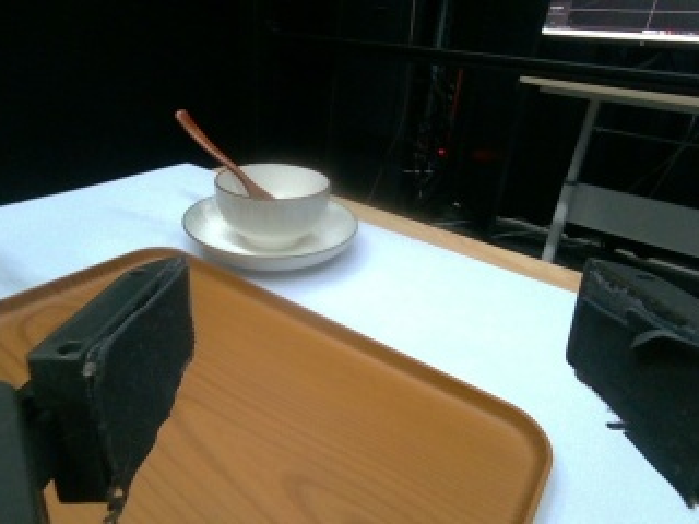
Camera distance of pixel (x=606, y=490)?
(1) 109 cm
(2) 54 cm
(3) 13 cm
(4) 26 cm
4
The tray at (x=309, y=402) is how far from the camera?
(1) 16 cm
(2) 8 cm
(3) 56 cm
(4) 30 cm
4
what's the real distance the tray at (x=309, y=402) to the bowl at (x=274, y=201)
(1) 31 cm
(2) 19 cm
2
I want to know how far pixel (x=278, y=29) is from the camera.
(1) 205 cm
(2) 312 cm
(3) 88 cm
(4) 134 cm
4
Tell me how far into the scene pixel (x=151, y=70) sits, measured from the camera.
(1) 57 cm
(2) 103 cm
2
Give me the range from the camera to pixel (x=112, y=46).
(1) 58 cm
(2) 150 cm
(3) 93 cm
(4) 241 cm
3
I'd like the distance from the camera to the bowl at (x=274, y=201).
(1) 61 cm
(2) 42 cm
2
